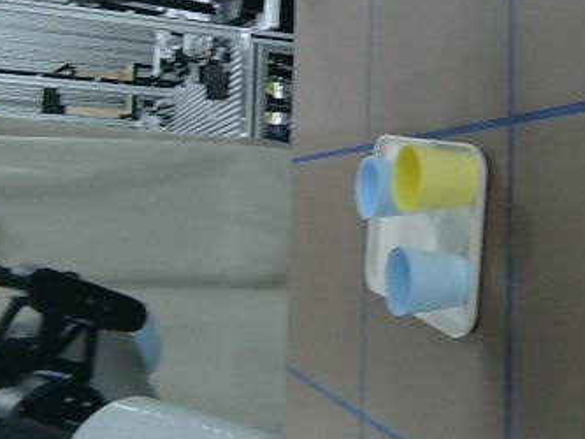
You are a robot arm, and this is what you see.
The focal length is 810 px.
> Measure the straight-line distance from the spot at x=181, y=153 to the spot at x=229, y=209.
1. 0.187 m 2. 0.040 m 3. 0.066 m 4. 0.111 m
1
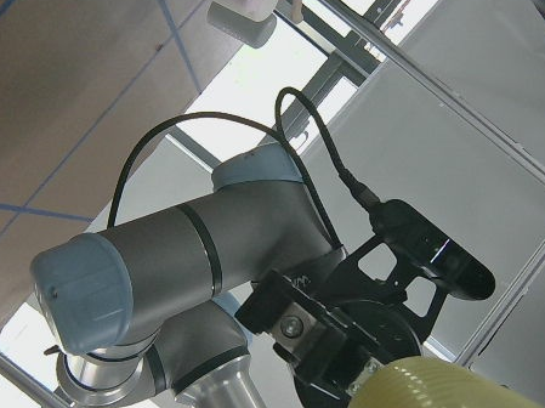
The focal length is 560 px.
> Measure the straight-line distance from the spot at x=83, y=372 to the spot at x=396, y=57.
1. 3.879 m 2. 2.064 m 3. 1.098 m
3
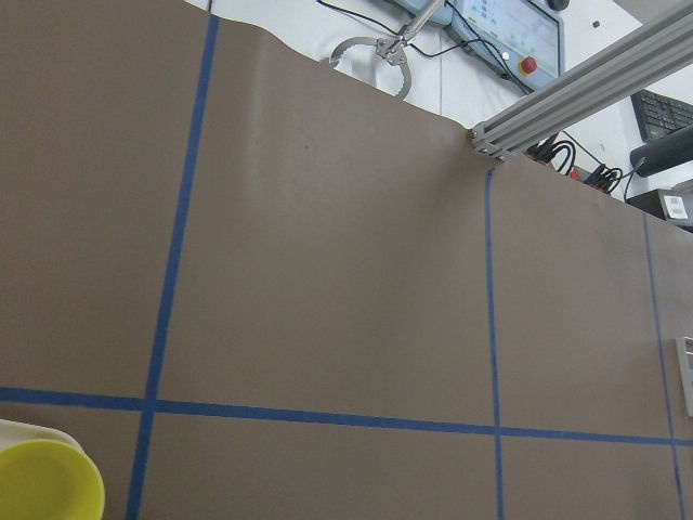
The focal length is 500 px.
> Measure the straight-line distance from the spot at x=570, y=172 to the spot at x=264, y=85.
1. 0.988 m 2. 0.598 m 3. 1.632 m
2
